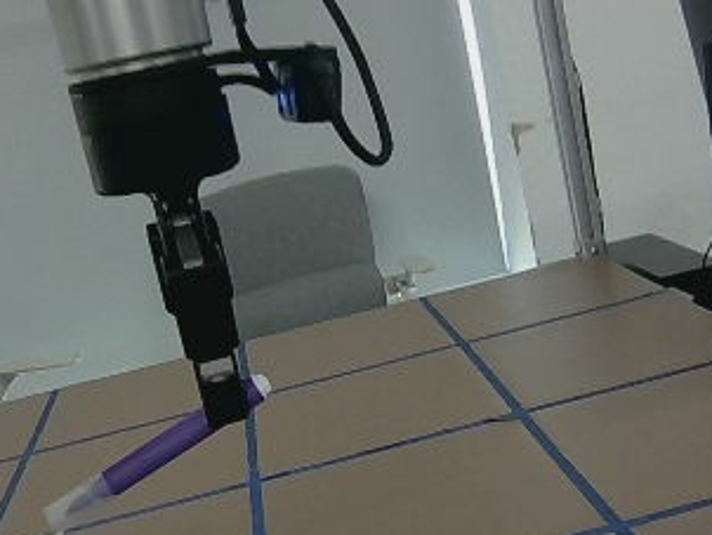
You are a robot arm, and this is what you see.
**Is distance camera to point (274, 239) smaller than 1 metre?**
no

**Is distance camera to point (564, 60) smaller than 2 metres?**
yes

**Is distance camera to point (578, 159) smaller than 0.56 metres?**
no

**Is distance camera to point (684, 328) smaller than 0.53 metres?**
no

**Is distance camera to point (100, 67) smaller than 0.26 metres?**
no

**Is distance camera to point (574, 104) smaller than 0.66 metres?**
no

